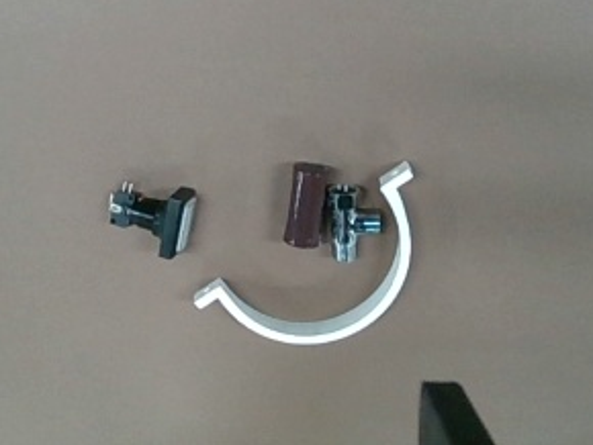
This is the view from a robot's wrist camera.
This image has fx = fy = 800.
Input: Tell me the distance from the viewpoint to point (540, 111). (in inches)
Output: I'd say 23.8 in.
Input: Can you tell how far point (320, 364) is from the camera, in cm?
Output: Close to 67.4 cm.
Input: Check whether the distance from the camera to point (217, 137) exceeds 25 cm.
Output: yep
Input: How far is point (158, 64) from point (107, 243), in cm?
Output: Roughly 15.3 cm.
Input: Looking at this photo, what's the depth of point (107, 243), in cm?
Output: Approximately 63.8 cm.
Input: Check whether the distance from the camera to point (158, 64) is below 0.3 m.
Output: nope
